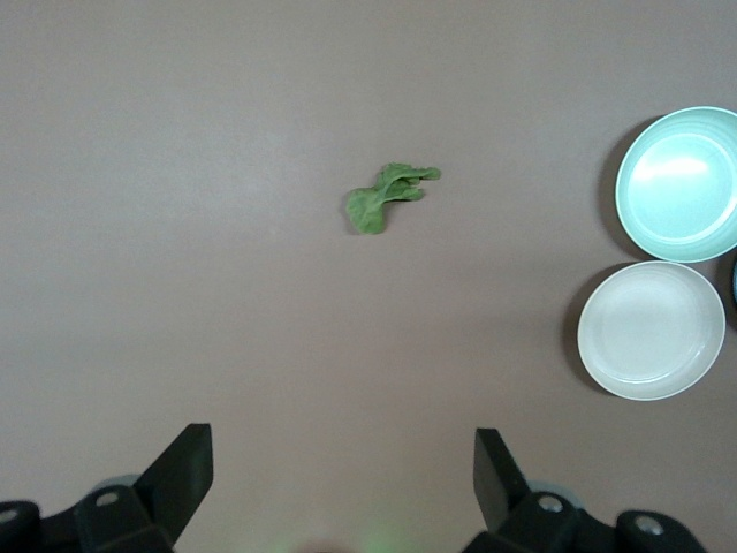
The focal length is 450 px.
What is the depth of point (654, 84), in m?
0.58
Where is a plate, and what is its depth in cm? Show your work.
Pixel: (651, 325)
Opposite edges: (651, 262), (651, 399)
Span in the image = 399 - 262 = 137 px
True span ≈ 19.6 cm
Distance from the camera = focal length * true span / span in the image = 450 * 19.6 / 137 = 64.4 cm
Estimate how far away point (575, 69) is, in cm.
57.9
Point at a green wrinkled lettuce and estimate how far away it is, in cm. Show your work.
Pixel: (397, 181)
Opposite edges: (352, 224), (416, 168)
Span in the image = sqrt((416 - 352)^2 + (224 - 168)^2) = 85 px
True span ≈ 11.2 cm
Distance from the camera = focal length * true span / span in the image = 450 * 11.2 / 85 = 59.3 cm
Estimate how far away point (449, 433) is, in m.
0.66
